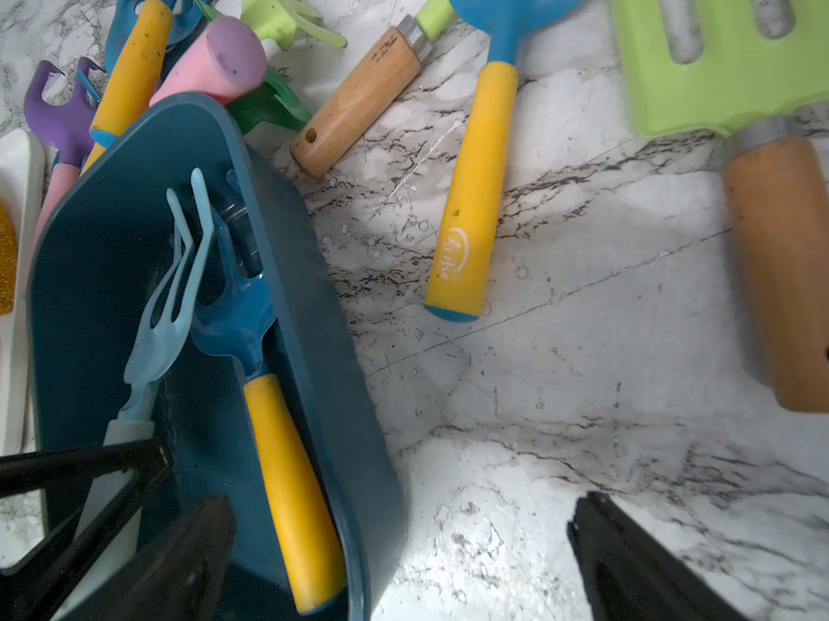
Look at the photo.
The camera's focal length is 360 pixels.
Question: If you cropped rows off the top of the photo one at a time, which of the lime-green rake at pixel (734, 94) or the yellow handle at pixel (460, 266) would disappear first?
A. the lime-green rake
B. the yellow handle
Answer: A.

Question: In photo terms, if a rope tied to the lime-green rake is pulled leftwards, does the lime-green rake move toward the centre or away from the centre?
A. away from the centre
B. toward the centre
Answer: B.

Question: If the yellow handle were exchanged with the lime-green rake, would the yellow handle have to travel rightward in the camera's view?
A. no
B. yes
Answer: B.

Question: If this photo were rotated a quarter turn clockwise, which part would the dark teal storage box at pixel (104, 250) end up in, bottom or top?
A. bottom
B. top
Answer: B.

